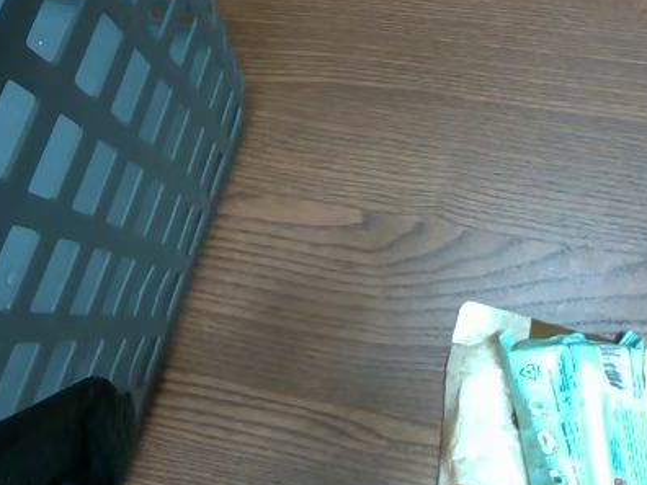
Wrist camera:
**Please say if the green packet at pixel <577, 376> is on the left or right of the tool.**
Confirmed: right.

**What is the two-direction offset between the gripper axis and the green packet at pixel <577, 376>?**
Move the gripper 4.2 inches to the right and 5.0 inches down.

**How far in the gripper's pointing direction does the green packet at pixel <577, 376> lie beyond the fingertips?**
5.9 inches along the approach axis.

